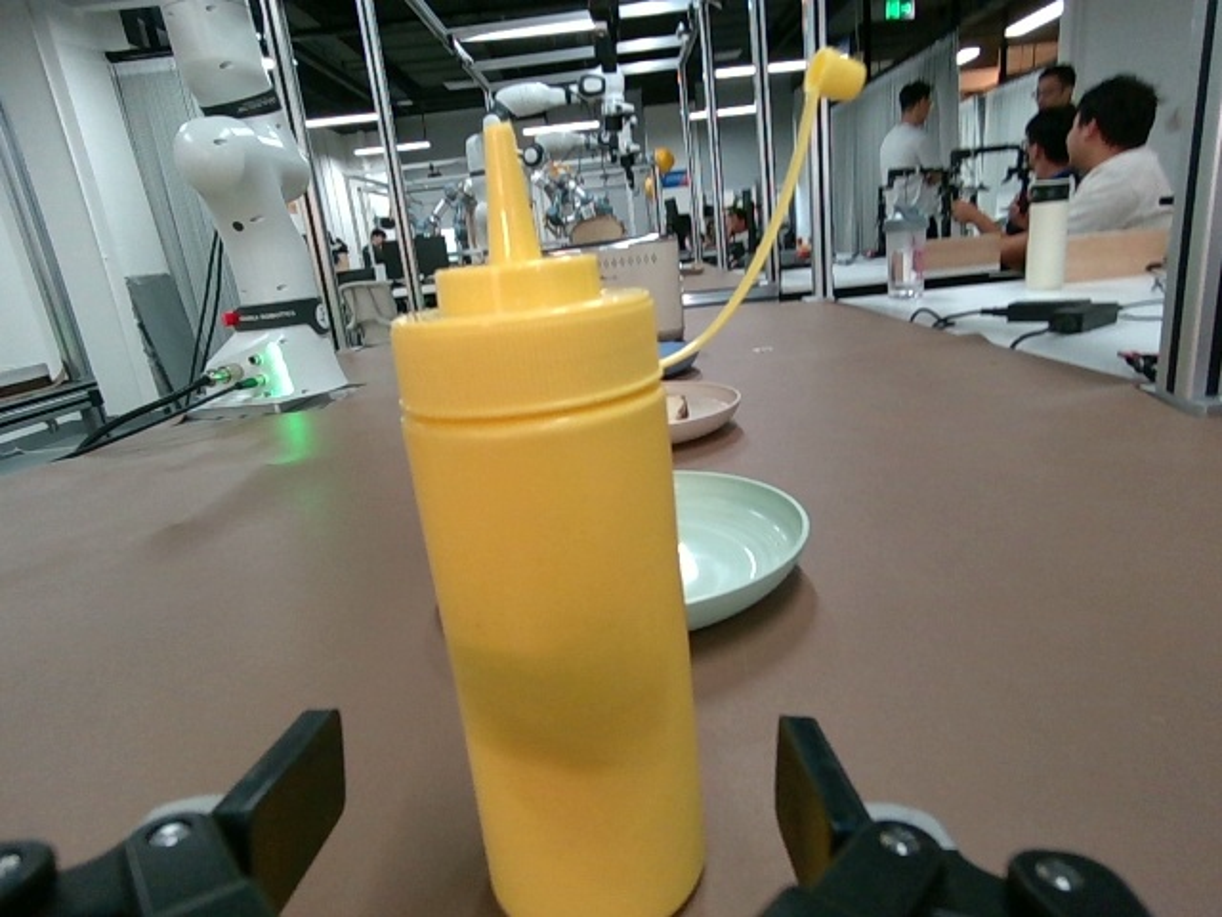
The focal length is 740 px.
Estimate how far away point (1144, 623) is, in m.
0.310
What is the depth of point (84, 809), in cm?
26.7
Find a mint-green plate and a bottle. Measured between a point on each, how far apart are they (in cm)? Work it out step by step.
Mint-green plate: at (745, 533), depth ≈ 41.8 cm
Bottle: at (537, 438), depth ≈ 14.7 cm
Difference across the image ≈ 10.0 cm
Depth difference = 41.8 - 14.7 = 27.1 cm
Straight-line distance = sqrt(difference across the image^2 + depth difference^2) = sqrt(10.0^2 + 27.1^2) = 28.9 cm
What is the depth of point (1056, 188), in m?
1.465
